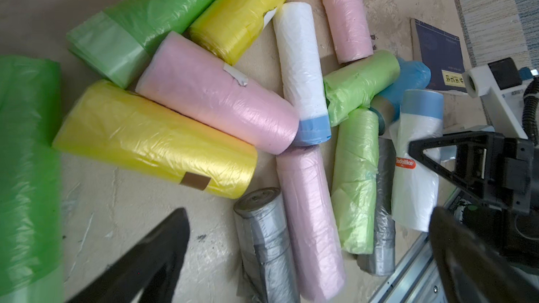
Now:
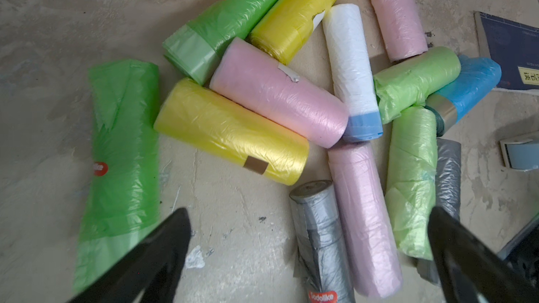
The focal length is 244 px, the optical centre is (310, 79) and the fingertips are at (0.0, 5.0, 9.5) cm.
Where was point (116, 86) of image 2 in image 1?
out of view
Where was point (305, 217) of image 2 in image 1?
[252, 232]
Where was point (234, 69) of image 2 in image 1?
[169, 70]
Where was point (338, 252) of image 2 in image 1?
[285, 263]
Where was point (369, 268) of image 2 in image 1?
[315, 273]
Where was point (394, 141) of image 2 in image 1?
[340, 143]
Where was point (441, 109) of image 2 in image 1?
[383, 110]
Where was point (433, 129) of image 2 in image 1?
[376, 130]
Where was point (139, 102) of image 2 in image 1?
[28, 114]
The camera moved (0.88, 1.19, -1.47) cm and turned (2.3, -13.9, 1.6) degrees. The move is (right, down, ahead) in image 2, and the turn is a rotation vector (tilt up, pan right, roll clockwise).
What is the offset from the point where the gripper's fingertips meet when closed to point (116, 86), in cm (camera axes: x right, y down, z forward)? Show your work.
In image 1: out of view, so can't triangulate
Estimated depth ~ 17.4 cm
Right of the camera = (x - centre x) * depth / focal length = (116 - 310) * 17.4 / 244 = -13.8 cm
Down from the camera = (y - centre y) * depth / focal length = (86 - 79) * 17.4 / 244 = 0.5 cm
From the fingertips = (right, down, depth) - fingertips = (-13.8, 0.5, 17.4) - (0.0, 5.0, 9.5) = (-13.8, -4.5, 7.9) cm
If I closed now, would that point be between the fingertips? no
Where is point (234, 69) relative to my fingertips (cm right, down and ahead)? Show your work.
In image 1: (169, 70)
Lens distortion: small
Corrected for the turn = (169, 70) rotated by (-2.3, 13.9, -1.6) degrees = (239, 83)
Disparity in y = 83 - 69 = 14 px
Pixels from centre = 83 - 79 = 4 px
Depth = (focal length * move down - pixels from centre * move ahead) / disparity = (244 * 1.19 - 4 * (-1.47)) / 14 = (290.36 - (-5.88)) / 14 = 296.24 / 14 = 21.2 cm
Right of the camera = (x - centre x) * depth / focal length = (234 - 310) * 21.2 / 244 = -6.6 cm
Down from the camera = (y - centre y) * depth / focal length = (69 - 79) * 21.2 / 244 = -0.9 cm
From the fingertips = (right, down, depth) - fingertips = (-6.6, -0.9, 21.2) - (0.0, 5.0, 9.5) = (-6.6, -5.9, 11.7) cm
If I closed now, would that point be between the fingertips? no
